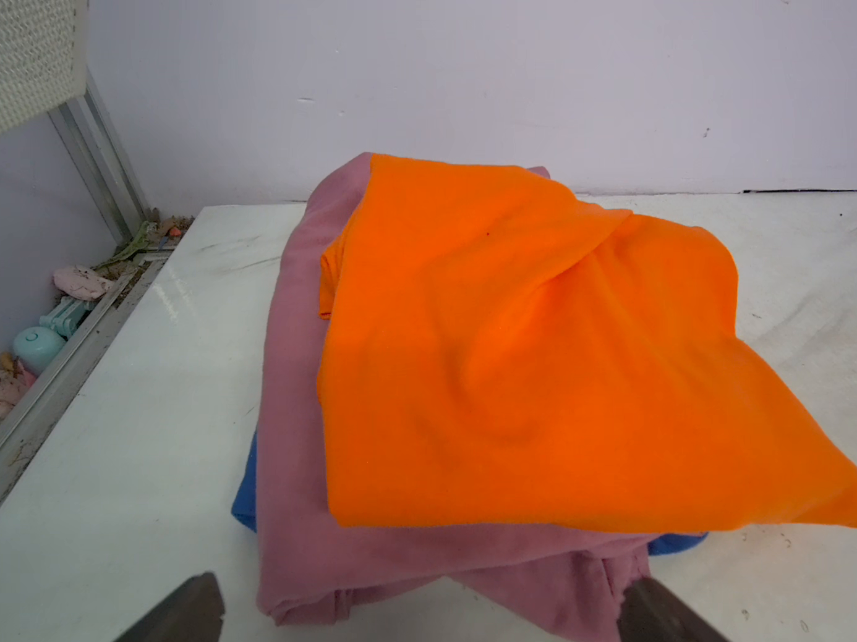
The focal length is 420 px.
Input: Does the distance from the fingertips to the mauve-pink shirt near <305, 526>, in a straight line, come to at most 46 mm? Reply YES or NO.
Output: NO
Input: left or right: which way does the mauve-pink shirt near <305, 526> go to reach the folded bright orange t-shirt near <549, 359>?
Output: Right
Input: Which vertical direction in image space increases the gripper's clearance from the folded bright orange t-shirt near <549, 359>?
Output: Down
